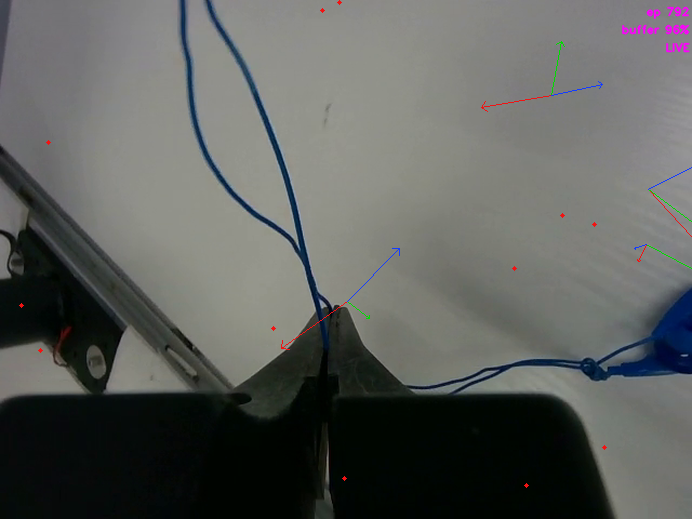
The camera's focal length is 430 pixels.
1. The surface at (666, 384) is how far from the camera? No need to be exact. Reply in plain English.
Roughly 155mm from the viewpoint.
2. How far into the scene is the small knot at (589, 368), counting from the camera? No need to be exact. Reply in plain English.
Roughly 168mm from the viewpoint.
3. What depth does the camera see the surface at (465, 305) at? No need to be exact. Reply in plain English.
195mm.
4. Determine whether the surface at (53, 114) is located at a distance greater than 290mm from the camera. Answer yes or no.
yes
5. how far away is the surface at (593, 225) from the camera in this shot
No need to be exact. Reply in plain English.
164mm from the camera.
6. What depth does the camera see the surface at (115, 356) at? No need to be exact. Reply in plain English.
About 363mm.
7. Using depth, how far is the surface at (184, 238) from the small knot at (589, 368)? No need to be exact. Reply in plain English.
Roughly 260mm in a straight line.
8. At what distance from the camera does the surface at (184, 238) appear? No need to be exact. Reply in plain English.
Depth: 305mm.
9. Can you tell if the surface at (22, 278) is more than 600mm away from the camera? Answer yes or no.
no
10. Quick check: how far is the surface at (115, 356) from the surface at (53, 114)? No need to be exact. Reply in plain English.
They're about 238mm apart.
